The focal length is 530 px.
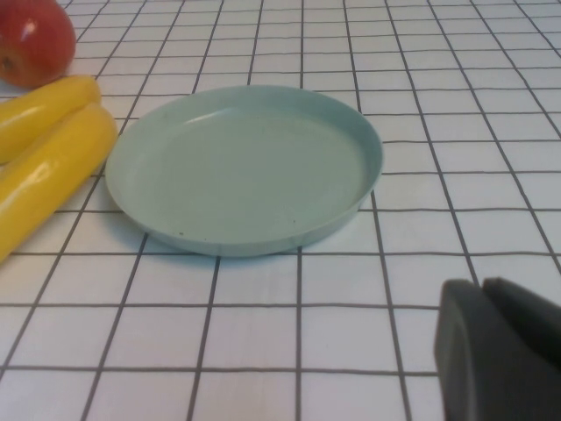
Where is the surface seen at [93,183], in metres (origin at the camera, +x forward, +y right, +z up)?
(0.391, -0.136, 0.028)

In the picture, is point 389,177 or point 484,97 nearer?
point 389,177

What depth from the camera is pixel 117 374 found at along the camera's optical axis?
0.885 feet

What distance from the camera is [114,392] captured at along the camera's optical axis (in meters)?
0.263

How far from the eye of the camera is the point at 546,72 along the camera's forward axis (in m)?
0.494

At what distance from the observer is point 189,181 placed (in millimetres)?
383

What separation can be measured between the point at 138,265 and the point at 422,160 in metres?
0.219

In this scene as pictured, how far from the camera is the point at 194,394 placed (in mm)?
260

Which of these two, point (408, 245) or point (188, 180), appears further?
point (188, 180)

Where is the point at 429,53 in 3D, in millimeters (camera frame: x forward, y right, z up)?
(534, 150, 168)

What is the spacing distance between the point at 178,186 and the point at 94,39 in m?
0.313

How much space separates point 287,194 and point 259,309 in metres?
0.099

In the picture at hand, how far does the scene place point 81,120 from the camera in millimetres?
367

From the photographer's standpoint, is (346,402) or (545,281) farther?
(545,281)

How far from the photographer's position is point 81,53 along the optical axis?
57.1cm

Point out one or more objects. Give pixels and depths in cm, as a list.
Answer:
- pale blue-green plate (244, 167): 39.3 cm
- bananas (44, 149): 33.7 cm

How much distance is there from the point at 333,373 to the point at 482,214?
15.8cm

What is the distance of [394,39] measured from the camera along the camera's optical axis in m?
0.565
